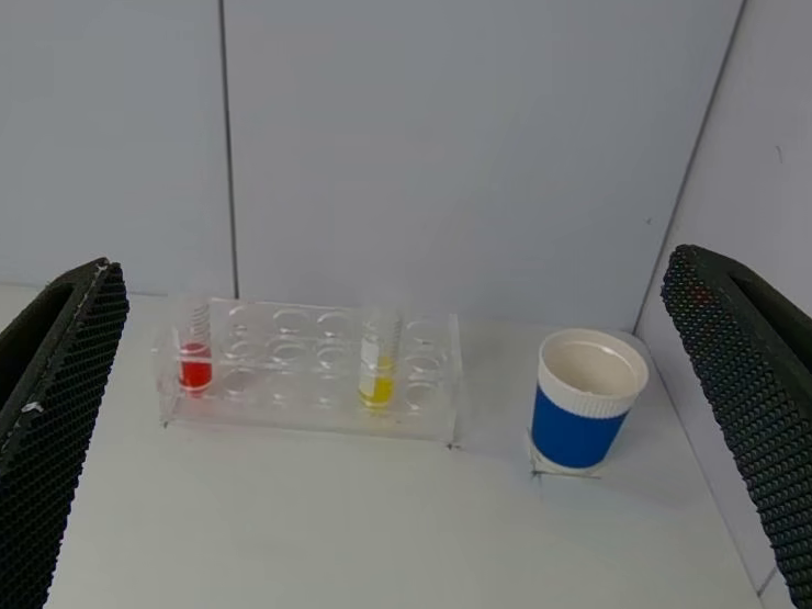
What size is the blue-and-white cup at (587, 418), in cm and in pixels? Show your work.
Real size ≈ 10.6 cm
Edge pixels: (581, 470), (598, 330)
Size in the image = √((598 − 581)² + (470 − 330)²) = 141 px
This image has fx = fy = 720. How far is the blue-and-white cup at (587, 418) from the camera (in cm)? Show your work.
Depth = focal length × real size ÷ size in the image = 720 × 10.6 ÷ 141 = 54.1 cm
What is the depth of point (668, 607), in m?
0.461
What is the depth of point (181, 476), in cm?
53.4
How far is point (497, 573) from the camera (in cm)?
47.7
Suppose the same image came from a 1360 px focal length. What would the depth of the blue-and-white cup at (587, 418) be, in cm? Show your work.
Depth = focal length × real size ÷ size in the image = 1360 × 10.6 ÷ 141 = 102.2 cm
